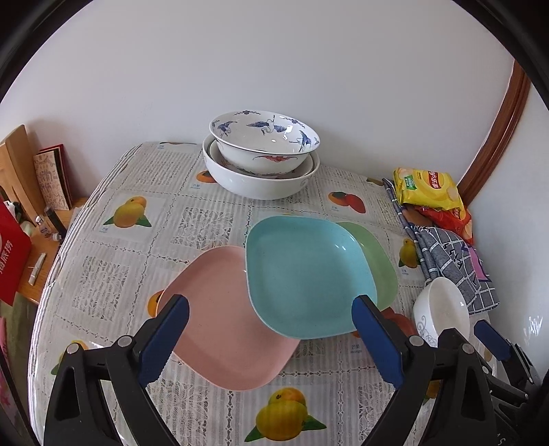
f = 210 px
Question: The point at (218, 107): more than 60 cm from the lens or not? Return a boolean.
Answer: False

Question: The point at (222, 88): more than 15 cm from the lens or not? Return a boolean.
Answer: True

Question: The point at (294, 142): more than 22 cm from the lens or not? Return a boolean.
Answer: True

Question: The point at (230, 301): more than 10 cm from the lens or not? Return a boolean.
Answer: True

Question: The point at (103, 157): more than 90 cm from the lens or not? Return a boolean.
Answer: False

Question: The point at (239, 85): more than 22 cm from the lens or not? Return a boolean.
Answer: True

